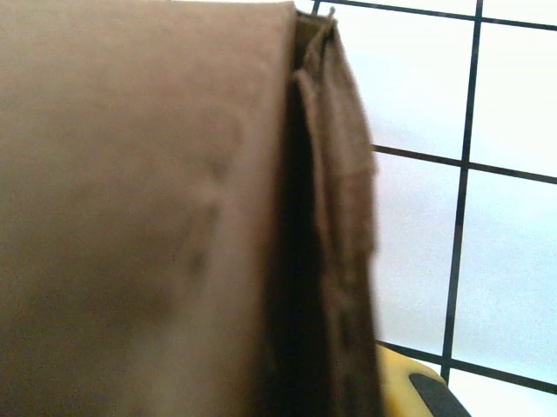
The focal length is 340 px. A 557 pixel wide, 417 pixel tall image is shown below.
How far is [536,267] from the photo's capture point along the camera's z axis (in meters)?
0.164

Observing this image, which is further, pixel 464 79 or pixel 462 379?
pixel 464 79

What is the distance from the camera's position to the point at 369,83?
20.1 cm

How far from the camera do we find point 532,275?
0.534ft

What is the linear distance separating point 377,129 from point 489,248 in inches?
3.31

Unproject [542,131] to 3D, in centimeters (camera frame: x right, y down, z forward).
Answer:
(14.3, -4.4, 18.4)

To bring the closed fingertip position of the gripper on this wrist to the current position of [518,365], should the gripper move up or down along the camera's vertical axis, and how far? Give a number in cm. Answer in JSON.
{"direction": "down", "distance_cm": 3.4}

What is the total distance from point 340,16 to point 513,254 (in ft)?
0.559

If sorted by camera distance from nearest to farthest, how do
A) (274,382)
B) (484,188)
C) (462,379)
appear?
(274,382), (462,379), (484,188)

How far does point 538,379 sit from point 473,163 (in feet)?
0.344

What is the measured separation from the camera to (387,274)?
168 mm

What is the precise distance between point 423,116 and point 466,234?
7.0 cm

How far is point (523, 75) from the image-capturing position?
0.640 feet

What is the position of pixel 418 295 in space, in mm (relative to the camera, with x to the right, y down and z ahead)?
(67, 40, 164)

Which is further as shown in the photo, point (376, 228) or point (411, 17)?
point (411, 17)

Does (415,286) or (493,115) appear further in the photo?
(493,115)

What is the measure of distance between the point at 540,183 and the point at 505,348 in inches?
3.39

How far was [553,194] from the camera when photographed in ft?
0.570

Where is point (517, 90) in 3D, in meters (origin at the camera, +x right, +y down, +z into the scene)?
(0.135, -0.069, 0.193)

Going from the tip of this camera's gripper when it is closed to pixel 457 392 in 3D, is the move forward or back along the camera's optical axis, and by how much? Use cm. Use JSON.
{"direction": "forward", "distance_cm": 5.8}

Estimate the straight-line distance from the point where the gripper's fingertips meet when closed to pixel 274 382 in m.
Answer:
0.032

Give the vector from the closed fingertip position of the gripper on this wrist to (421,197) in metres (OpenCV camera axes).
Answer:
(0.072, -0.042, 0.085)

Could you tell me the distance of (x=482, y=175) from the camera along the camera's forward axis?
17.9cm

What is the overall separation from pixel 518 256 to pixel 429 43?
0.435ft

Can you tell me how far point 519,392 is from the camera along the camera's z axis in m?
0.149

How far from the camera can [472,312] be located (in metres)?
0.160

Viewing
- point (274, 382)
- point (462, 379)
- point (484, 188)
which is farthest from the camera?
point (484, 188)
